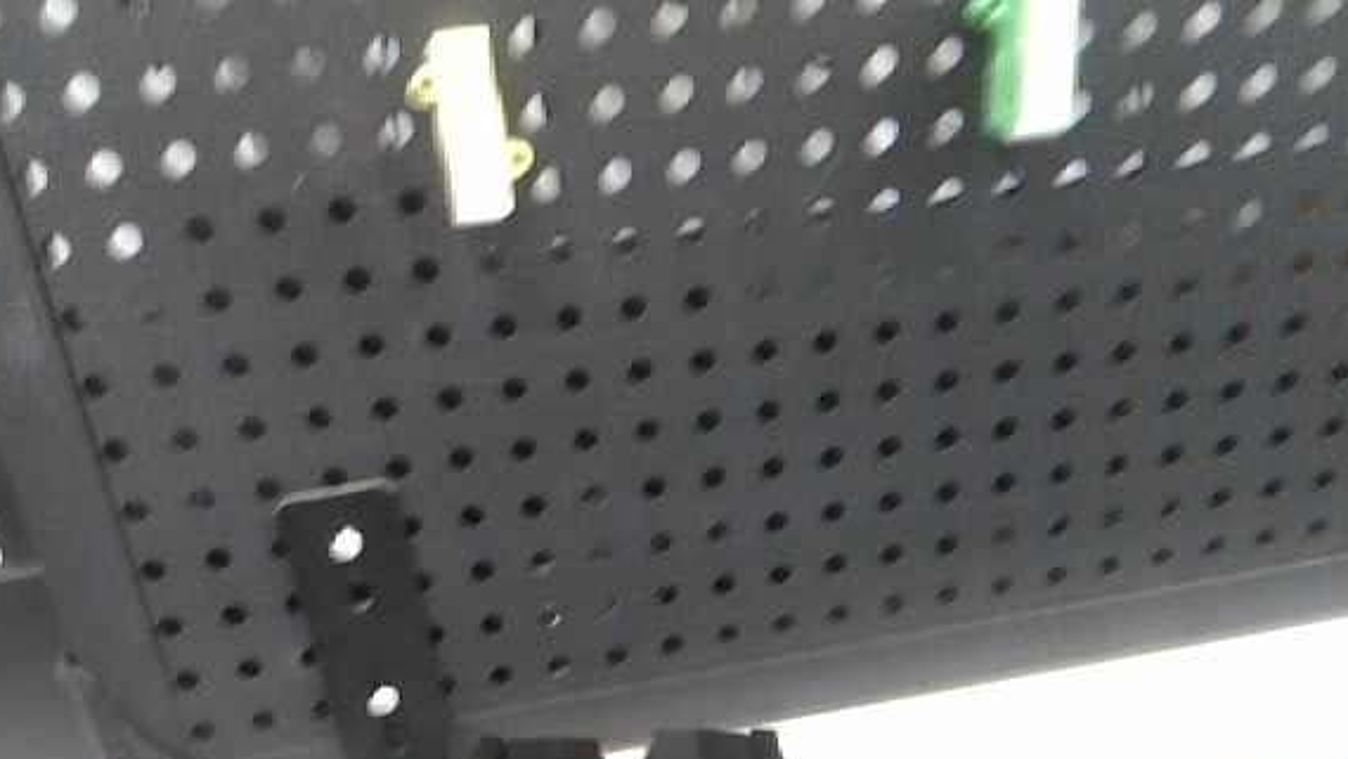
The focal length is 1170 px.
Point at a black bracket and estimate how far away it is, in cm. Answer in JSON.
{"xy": [370, 627], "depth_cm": 30.5}
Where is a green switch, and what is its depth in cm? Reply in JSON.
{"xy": [1022, 62], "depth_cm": 26.1}
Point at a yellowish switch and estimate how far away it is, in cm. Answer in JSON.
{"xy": [469, 145], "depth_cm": 25.4}
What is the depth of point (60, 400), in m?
0.275
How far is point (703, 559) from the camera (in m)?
0.314
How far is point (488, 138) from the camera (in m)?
0.255
